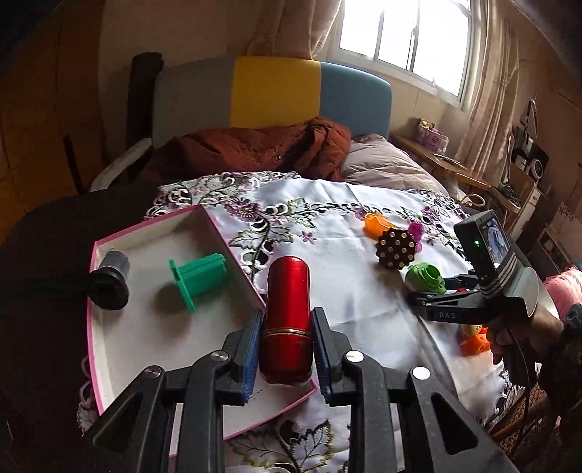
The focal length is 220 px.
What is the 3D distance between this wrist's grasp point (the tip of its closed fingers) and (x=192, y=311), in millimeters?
120

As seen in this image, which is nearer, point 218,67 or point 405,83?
point 218,67

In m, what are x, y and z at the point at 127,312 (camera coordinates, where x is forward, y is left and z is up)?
(0.208, 0.186, -0.068)

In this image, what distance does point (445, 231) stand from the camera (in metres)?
0.420

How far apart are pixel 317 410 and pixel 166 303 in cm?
19.5

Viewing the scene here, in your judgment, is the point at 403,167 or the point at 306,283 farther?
the point at 403,167

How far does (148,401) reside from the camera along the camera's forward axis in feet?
0.157

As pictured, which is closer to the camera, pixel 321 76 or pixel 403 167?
pixel 403 167

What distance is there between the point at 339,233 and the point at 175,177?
0.576 m

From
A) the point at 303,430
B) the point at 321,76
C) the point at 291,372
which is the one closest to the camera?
the point at 291,372

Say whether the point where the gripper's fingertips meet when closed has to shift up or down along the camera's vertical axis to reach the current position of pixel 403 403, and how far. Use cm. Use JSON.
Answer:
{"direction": "down", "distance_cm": 2.0}

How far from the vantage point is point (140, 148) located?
0.711 metres

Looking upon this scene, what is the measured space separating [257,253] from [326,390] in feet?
0.820

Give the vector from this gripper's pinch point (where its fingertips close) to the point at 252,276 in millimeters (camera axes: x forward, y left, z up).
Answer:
(147, 41, 7)

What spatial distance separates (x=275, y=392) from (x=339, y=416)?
62mm

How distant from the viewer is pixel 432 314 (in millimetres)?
205

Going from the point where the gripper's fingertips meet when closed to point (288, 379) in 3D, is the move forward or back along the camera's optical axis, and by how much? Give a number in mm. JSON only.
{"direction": "back", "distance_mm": 41}

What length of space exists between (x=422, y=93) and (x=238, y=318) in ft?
5.436

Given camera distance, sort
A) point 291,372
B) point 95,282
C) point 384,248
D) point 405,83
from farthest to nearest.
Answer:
point 405,83 > point 384,248 > point 95,282 > point 291,372

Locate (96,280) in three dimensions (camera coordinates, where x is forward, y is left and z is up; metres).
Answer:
(0.184, 0.212, -0.030)

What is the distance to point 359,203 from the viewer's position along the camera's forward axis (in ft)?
1.417

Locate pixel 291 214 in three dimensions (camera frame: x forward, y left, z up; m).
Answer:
(0.374, -0.009, 0.067)

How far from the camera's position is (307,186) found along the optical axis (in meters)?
0.458

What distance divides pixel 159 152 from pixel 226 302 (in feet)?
2.643

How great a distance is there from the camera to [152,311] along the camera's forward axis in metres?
0.216

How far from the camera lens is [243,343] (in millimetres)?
85

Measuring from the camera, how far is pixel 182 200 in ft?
1.236
